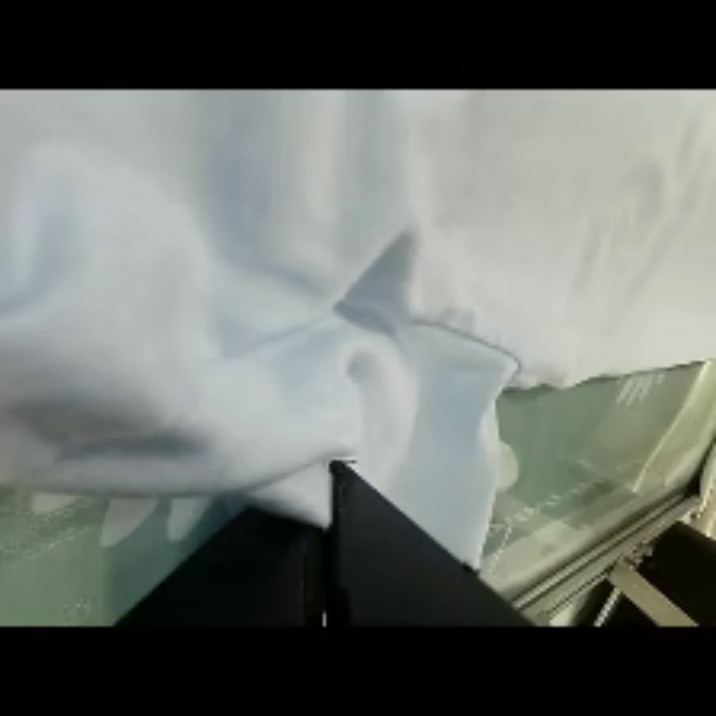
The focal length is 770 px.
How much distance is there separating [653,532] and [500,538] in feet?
0.960

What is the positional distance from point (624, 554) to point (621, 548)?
0.011 meters

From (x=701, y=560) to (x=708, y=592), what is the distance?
29 mm

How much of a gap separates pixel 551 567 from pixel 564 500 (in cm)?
7.3

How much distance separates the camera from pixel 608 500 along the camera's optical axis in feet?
1.616

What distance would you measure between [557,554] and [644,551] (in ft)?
0.555

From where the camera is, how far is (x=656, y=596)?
552 mm

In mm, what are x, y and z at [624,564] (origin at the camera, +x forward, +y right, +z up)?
(564, 214, -142)

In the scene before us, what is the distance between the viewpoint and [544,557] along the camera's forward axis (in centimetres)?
45.2

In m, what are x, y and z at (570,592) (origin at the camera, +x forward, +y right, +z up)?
(0.514, 0.159, -0.149)

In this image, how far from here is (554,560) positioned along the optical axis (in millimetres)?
471

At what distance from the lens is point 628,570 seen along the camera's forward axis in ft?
1.838

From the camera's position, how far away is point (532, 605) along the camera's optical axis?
0.478m

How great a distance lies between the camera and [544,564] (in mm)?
458

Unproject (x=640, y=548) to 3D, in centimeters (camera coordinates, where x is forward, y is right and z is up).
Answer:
(59.0, 23.6, -13.7)

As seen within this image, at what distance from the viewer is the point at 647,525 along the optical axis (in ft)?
1.959

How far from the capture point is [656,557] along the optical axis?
24.15 inches

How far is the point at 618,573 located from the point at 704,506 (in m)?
0.214
